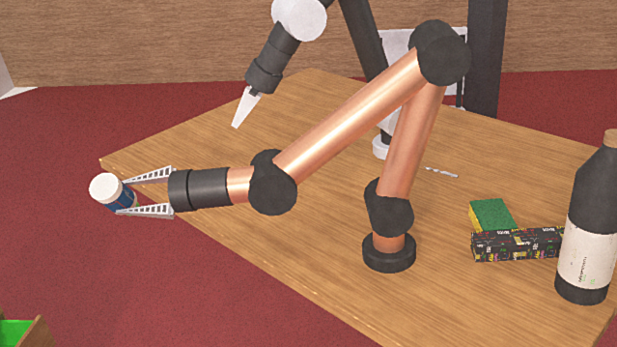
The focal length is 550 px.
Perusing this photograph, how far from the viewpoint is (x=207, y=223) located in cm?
123.7

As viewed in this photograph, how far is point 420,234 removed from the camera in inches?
44.47

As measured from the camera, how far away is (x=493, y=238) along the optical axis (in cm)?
103.4

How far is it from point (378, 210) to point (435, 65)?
27.5 centimetres

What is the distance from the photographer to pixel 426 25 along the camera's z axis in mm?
870

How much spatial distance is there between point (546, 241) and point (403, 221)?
0.283 meters

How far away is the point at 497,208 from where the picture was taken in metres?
1.117

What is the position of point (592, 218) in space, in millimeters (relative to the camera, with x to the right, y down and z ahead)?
(443, 71, 832)

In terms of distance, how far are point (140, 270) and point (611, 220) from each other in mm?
2165

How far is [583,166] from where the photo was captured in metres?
0.836

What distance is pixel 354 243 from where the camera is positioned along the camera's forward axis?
1127 mm

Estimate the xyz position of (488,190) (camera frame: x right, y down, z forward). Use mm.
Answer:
(413, 40, 1241)

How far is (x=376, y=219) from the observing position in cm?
97.6

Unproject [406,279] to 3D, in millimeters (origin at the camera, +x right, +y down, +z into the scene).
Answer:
(183, 200, 1018)

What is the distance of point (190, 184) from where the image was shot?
3.026ft

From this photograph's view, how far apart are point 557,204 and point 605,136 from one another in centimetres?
40.8
